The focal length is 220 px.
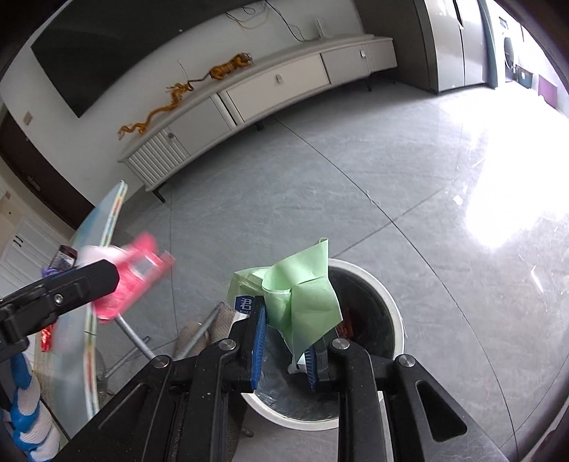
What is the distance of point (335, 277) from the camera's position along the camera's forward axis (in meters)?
0.335

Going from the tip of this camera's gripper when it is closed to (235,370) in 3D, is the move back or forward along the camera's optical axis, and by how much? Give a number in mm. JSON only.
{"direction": "back", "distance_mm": 60}

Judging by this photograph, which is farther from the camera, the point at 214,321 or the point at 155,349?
the point at 155,349

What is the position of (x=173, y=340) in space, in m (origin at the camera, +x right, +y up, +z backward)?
(-0.377, -0.327, -0.656)

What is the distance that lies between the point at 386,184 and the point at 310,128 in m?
0.574

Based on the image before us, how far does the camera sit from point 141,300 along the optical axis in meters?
0.826

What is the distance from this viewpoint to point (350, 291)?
0.343 metres

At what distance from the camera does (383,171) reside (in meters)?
0.709

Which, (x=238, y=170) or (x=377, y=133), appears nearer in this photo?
(x=377, y=133)

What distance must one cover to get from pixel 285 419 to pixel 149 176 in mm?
1265

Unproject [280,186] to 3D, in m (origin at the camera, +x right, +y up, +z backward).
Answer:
(-0.002, 0.245, -0.851)

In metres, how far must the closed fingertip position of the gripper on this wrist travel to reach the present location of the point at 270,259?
0.559

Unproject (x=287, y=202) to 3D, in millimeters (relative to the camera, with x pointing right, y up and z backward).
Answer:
(23, 167, -792)

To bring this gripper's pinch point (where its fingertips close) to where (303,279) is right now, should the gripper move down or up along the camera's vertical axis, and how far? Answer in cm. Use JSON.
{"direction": "up", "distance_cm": 2.0}

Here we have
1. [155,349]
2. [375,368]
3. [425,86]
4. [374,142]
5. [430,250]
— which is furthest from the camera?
[425,86]

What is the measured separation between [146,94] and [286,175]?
3.290 feet

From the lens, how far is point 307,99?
1.231 metres

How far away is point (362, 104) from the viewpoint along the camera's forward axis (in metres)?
1.001

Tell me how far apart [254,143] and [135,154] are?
66.8 cm

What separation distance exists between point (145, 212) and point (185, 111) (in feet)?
2.360

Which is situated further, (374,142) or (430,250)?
(374,142)

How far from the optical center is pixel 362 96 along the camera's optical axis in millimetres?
1055

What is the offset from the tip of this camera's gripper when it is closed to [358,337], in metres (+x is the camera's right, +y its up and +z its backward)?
(0.145, -0.133, -0.242)

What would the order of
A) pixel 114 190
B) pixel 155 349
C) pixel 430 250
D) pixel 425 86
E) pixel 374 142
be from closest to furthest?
pixel 114 190 < pixel 430 250 < pixel 155 349 < pixel 374 142 < pixel 425 86

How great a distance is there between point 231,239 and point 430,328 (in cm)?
70.6

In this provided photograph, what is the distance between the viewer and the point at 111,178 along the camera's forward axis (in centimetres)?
115.1

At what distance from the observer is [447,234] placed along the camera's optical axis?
50.7cm
